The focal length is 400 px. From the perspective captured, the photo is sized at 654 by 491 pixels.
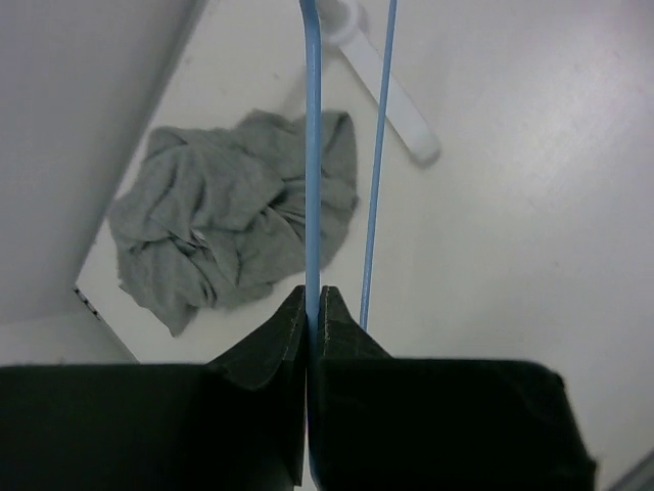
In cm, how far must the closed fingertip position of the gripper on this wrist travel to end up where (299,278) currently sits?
33.6

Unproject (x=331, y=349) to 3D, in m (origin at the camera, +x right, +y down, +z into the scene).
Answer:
(0.000, 0.021, 0.086)

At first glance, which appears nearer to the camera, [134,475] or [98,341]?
[134,475]

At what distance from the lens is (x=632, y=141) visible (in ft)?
1.118

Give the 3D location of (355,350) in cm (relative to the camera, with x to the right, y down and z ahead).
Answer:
(0.5, 2.1, 8.6)

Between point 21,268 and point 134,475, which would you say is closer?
point 134,475

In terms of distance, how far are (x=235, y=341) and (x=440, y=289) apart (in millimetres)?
278

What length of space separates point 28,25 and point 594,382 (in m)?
0.703

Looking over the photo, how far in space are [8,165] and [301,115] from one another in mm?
402

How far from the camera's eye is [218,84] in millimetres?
529

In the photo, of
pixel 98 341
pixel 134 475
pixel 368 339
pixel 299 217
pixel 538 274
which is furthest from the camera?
pixel 98 341

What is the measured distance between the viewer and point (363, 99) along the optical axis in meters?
0.443

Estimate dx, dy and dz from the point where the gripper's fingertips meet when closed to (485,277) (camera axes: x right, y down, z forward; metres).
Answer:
(0.161, 0.010, 0.246)

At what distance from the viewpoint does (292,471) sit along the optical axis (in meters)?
0.078

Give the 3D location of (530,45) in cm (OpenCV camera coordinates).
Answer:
(19.0, -19.3, 37.2)

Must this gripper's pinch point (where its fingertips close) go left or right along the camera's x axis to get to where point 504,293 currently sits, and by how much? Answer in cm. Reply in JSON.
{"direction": "right", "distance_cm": 17.6}

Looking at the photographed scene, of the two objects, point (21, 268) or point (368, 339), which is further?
point (21, 268)

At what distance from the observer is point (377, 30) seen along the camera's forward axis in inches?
17.10

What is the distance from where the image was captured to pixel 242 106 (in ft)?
1.684

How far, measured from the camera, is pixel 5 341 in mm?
647

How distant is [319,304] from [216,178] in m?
0.376

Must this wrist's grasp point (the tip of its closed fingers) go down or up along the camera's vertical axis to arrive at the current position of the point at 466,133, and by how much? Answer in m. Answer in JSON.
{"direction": "up", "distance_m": 0.134}

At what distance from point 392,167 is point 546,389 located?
1.359 ft

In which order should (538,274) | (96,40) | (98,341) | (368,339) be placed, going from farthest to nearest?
(98,341) → (96,40) → (538,274) → (368,339)

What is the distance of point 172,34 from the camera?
57.0 centimetres

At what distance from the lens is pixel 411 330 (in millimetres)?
429

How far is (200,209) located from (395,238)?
0.744ft
